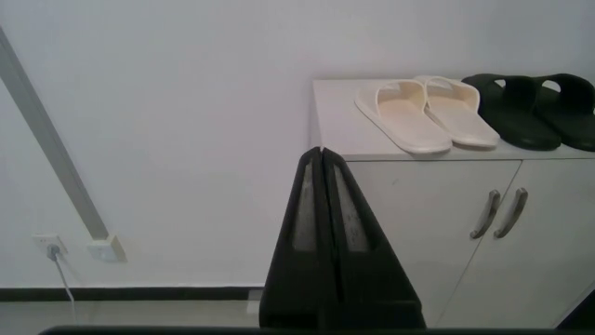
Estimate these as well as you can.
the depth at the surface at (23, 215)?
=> About 24.0 in.
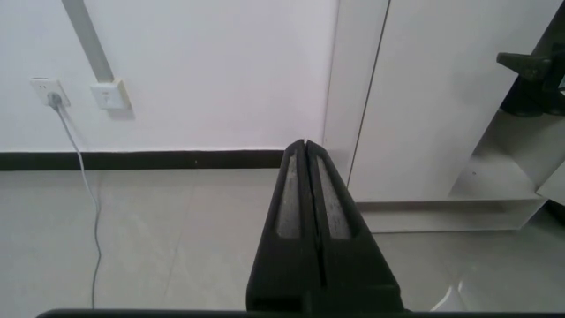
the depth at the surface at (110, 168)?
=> About 26.8 in.
